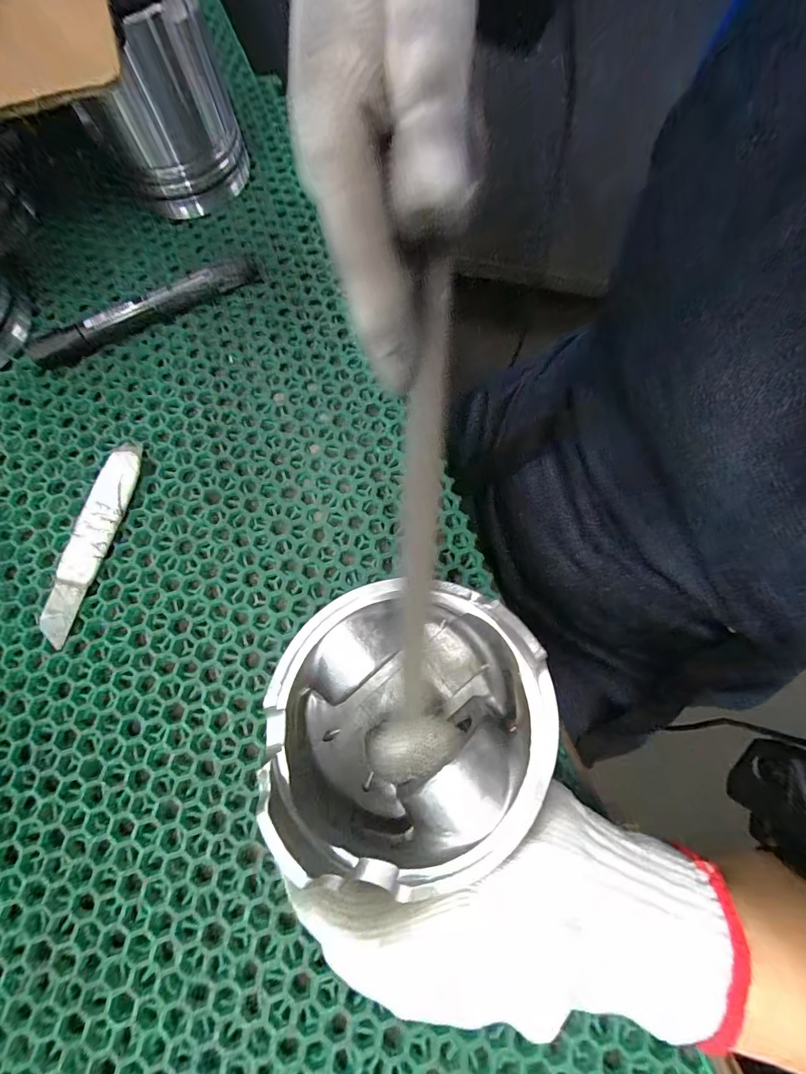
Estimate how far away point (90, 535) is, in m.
0.20
